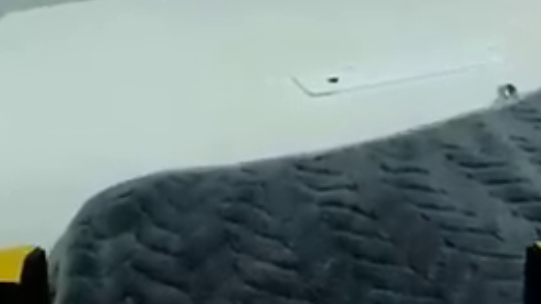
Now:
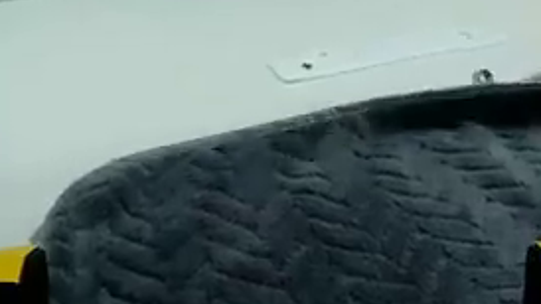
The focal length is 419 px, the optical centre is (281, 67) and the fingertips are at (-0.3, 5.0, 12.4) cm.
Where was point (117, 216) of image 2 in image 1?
[143, 226]
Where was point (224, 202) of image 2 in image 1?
[252, 214]
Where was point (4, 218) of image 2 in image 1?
[28, 224]
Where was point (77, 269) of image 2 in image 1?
[103, 278]
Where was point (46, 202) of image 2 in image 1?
[71, 211]
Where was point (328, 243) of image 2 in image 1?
[357, 256]
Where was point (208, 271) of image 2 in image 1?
[235, 282]
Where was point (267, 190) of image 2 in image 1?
[295, 203]
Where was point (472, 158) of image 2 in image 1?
[498, 172]
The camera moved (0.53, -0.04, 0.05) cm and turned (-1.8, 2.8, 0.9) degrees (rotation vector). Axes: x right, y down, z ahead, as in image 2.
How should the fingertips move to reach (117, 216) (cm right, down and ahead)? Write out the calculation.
Same point in image 1: (143, 226)
Lens distortion: too large to triangulate
Depth by eye: about 18.7 cm
Right of the camera: about -8.2 cm
Down from the camera: about 7.4 cm
From the fingertips = (right, down, depth) - fingertips = (-8.2, 7.4, 18.7) - (-0.3, 5.0, 12.4) = (-7.9, 2.4, 6.3) cm
Between the fingers? no
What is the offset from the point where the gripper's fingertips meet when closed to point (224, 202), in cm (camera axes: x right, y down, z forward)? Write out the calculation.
Same point in image 1: (252, 214)
Lens distortion: too large to triangulate
Depth by eye: about 20.1 cm
Right of the camera: about -2.9 cm
Down from the camera: about 6.8 cm
From the fingertips = (right, down, depth) - fingertips = (-2.9, 6.8, 20.1) - (-0.3, 5.0, 12.4) = (-2.6, 1.8, 7.7) cm
Between the fingers? no
